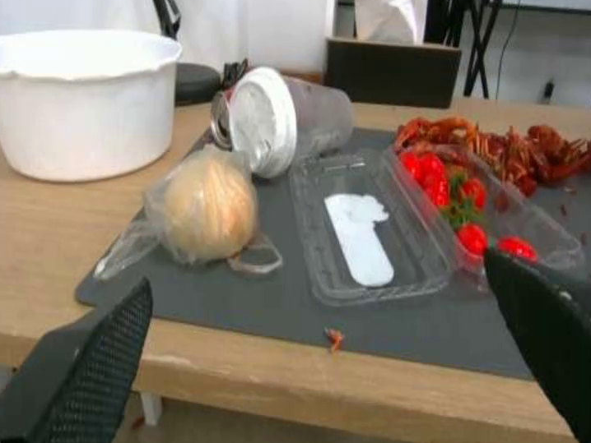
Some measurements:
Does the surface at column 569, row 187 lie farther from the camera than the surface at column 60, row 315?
Yes.

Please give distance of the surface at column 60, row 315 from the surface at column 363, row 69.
590 mm.

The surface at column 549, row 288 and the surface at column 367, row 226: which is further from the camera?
The surface at column 367, row 226.

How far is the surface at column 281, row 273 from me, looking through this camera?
323 mm.

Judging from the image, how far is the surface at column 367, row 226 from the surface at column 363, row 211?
23 mm.

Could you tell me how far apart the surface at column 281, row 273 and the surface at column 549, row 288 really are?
241 mm.

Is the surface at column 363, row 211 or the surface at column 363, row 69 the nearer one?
The surface at column 363, row 211.

